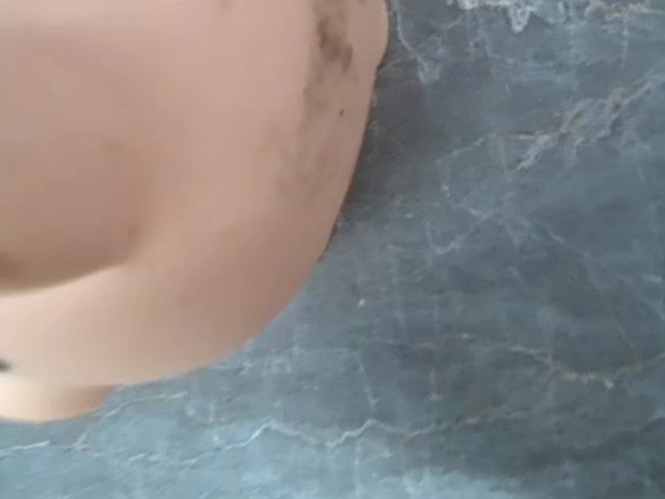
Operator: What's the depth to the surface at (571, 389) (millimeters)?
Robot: 132
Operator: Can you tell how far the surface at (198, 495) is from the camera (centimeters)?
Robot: 15.8
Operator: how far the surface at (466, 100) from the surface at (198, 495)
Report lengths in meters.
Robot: 0.118
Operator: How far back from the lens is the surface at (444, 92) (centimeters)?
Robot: 14.6
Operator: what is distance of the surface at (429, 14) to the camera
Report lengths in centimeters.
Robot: 14.9
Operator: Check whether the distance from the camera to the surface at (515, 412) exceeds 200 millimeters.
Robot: Nope.
